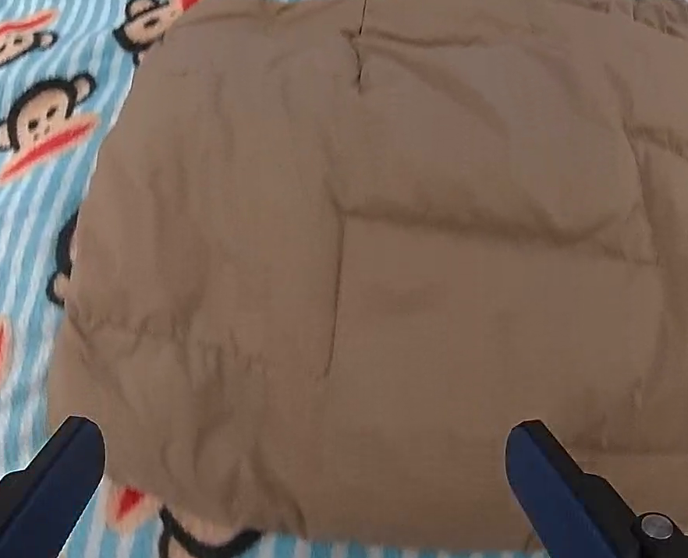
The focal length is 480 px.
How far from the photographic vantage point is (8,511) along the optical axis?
60 mm

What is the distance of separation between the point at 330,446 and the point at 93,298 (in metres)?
0.108

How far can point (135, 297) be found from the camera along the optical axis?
174mm

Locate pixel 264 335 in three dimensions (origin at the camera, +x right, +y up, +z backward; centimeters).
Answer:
(-2.8, -2.0, -16.9)

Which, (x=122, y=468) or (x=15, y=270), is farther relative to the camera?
(x=15, y=270)

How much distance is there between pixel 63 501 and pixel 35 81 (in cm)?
28.2

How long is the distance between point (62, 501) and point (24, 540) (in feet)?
0.053

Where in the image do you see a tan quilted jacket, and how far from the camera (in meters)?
[452, 234], 0.157 meters

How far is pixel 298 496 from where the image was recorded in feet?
0.509

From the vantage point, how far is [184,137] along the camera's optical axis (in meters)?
0.185

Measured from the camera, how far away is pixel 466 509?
0.154 m

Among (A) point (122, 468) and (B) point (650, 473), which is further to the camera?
(A) point (122, 468)

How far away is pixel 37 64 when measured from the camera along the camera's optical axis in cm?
25.0

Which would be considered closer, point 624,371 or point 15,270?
point 624,371

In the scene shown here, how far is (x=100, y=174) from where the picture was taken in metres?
0.186

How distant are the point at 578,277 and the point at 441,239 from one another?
0.160ft

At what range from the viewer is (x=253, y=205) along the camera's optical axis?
0.176 m

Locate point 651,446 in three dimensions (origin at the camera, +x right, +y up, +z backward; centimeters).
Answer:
(10.9, -5.8, -13.6)
